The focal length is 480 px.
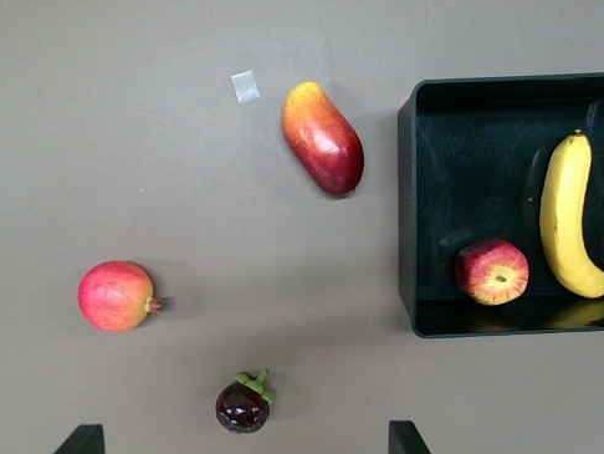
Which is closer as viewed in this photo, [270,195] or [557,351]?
[270,195]

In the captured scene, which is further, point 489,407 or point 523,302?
point 489,407

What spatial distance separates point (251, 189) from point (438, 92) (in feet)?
0.71

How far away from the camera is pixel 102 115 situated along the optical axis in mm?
526

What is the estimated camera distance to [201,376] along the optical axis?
566 mm

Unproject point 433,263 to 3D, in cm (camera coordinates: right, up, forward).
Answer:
(15.0, -4.2, 55.8)

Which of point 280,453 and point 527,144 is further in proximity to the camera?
point 280,453

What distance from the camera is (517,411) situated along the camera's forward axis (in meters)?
0.58

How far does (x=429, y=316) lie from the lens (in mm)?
514

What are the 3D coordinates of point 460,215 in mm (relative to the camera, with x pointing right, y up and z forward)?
(179, 12, 554)

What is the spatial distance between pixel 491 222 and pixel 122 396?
19.00 inches

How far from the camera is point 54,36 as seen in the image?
514 millimetres

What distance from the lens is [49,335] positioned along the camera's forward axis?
55.5cm

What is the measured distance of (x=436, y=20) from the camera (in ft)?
1.73

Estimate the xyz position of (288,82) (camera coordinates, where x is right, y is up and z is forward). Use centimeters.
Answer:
(-1.5, 15.6, 52.9)

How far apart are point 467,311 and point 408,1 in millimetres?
335

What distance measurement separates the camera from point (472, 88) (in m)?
0.46

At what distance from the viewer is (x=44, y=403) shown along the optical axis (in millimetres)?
565

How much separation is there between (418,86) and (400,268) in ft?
0.66

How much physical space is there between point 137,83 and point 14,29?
143 millimetres

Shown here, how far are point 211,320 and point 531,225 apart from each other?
38.3cm
